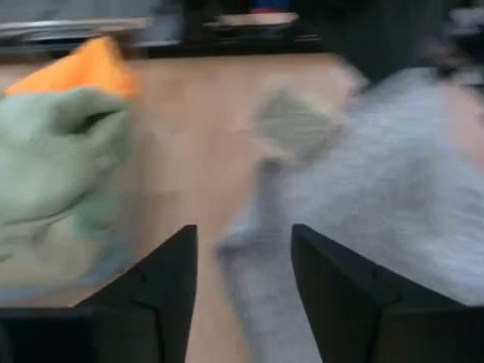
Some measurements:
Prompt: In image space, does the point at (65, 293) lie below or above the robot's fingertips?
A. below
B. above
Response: A.

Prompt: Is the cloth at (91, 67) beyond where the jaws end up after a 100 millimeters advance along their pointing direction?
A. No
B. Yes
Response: B.

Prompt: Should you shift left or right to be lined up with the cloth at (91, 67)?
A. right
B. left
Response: B.

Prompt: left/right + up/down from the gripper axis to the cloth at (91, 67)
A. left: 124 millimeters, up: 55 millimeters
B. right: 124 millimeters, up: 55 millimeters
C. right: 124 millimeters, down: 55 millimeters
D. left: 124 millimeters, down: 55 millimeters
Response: A.

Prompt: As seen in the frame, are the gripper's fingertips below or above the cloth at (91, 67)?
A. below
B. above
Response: A.

